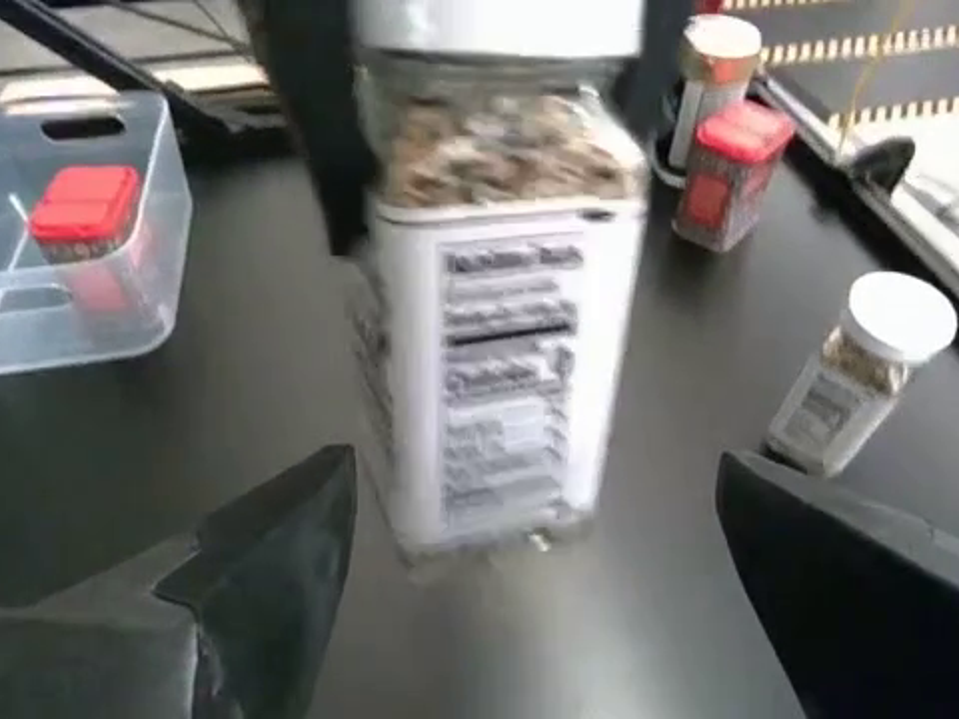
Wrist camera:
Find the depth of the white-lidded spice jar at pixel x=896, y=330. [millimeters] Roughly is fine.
283 millimeters

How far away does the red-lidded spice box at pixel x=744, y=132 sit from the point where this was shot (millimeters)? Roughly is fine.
452 millimeters

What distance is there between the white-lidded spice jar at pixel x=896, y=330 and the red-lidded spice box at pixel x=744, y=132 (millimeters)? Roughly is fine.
224 millimeters

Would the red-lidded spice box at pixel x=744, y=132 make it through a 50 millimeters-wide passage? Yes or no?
no

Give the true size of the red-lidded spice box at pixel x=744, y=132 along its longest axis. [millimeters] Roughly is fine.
106 millimeters

